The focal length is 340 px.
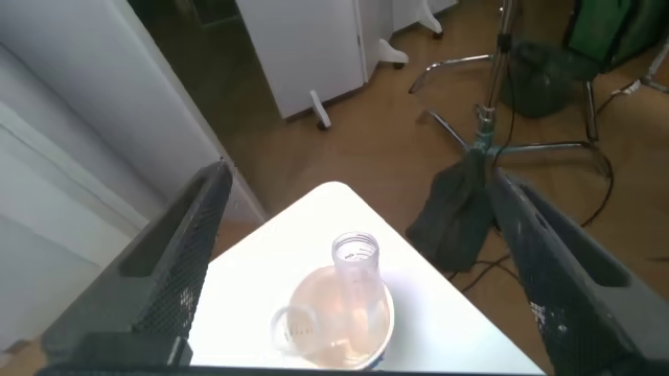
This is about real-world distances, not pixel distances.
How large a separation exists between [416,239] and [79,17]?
3.221 feet

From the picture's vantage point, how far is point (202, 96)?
1.726 metres

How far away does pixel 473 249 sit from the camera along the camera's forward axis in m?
1.011

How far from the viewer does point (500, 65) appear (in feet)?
2.634

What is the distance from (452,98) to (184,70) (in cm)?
143.1

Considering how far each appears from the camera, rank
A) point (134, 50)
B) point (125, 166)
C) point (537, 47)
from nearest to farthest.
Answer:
point (134, 50) < point (125, 166) < point (537, 47)

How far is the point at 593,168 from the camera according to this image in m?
1.126

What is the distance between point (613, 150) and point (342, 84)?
1021mm

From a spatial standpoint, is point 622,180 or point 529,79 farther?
point 529,79

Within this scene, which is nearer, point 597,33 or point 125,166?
point 125,166

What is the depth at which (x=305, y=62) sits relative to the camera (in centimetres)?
131.5

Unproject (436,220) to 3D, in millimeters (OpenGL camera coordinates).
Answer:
(326, -91, -1060)

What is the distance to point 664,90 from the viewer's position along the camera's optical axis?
4.100 ft

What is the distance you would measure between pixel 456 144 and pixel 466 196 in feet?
1.082

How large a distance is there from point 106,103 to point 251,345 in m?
0.784

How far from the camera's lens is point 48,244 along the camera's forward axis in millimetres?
809

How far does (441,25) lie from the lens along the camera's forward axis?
1.692m

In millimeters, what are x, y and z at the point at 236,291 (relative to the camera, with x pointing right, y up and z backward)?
(-98, -103, -349)

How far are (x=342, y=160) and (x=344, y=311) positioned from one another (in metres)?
1.135

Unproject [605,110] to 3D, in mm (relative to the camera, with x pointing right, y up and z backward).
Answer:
(1016, 303, -1245)

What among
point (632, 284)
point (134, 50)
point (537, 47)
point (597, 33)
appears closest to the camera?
point (632, 284)

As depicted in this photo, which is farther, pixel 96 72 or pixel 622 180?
pixel 622 180

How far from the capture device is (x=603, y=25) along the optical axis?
49.23 inches
